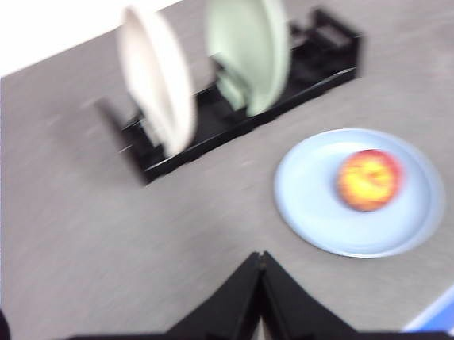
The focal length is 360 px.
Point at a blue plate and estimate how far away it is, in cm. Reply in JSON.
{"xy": [311, 206], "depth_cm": 47.3}
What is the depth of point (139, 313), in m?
0.420
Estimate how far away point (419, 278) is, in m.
0.410
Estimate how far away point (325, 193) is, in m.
0.482
